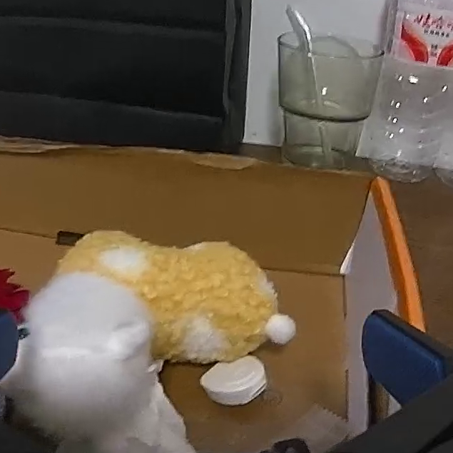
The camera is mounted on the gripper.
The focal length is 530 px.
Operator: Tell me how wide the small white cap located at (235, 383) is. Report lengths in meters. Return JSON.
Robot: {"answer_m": 0.029}
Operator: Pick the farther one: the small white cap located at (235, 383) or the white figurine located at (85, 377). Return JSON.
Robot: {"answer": "small white cap"}
